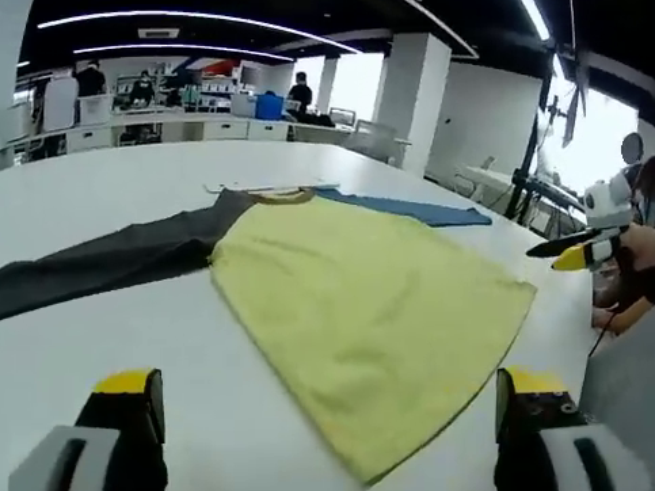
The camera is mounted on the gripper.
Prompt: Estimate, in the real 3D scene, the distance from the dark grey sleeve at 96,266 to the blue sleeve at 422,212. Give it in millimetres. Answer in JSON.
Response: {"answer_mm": 560}

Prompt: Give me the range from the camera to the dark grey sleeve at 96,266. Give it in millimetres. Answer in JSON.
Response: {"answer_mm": 221}

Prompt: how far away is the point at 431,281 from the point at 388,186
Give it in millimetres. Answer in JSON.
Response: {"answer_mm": 442}

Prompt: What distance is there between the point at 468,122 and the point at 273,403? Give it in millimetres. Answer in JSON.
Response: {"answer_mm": 5260}

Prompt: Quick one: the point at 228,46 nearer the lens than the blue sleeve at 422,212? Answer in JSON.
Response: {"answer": false}

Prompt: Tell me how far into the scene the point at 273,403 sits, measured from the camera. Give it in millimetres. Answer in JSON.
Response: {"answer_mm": 155}

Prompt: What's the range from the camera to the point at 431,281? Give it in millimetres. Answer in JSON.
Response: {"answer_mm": 319}

